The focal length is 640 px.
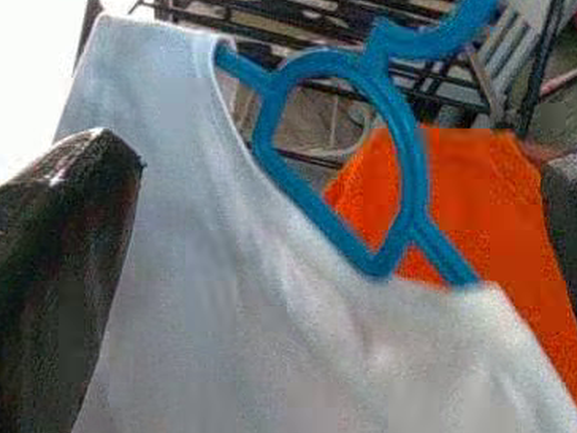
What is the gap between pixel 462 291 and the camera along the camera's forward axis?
0.758ft

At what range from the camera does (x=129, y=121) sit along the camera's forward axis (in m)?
0.259

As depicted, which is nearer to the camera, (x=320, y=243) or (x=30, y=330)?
(x=30, y=330)

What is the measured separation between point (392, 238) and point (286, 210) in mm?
42

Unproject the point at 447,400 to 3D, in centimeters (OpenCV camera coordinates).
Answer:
(5.5, 6.2, 22.8)

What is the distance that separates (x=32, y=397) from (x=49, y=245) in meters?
0.016

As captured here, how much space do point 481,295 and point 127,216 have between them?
16.1 centimetres

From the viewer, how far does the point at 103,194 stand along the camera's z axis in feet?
0.284

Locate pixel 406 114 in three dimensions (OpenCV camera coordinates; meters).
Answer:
(0.040, -0.035, 0.218)

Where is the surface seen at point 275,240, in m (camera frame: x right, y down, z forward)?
(-0.005, 0.009, 0.252)

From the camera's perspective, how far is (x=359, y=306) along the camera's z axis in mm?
244

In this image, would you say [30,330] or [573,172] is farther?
[573,172]

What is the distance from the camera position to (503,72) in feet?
3.814

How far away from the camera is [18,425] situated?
0.224ft

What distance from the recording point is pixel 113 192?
0.298ft

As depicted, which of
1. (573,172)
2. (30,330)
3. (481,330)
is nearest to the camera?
(30,330)

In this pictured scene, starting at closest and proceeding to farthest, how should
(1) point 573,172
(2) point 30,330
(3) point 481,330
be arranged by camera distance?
(2) point 30,330 → (1) point 573,172 → (3) point 481,330

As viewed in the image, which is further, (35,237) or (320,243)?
(320,243)

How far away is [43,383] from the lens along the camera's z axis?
2.84 inches

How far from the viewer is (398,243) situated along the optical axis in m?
0.239

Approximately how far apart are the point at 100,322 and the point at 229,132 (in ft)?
0.547

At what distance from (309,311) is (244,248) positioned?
0.035 metres

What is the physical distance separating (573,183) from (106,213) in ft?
0.219
